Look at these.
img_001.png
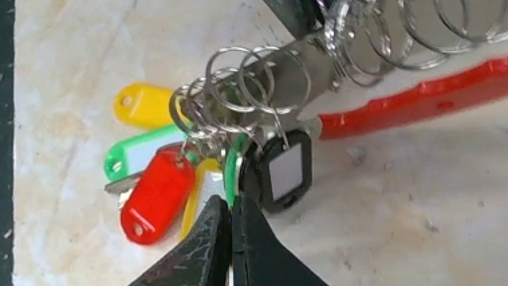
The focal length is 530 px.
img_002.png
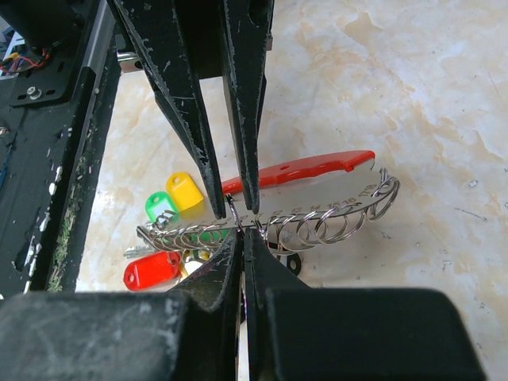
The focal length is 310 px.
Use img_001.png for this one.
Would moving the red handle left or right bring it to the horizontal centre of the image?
left
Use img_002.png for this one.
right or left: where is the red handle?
left
